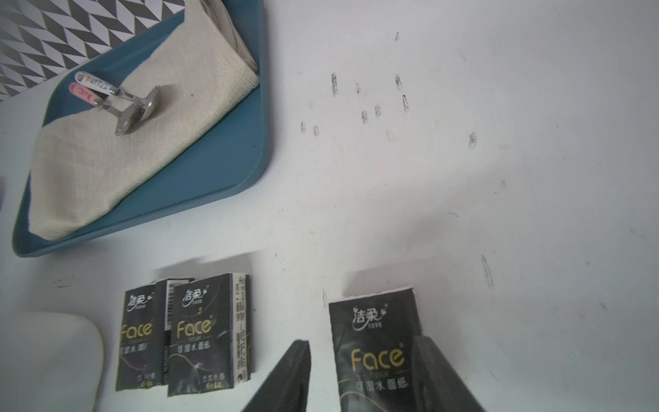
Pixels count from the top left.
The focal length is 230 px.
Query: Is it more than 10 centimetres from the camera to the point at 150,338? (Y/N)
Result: Y
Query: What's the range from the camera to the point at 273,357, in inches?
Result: 6 inches
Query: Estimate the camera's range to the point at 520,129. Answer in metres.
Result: 0.14 metres
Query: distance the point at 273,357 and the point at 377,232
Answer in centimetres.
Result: 10 centimetres
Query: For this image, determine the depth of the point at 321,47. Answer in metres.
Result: 0.20 metres
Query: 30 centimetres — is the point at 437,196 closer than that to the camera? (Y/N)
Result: Y
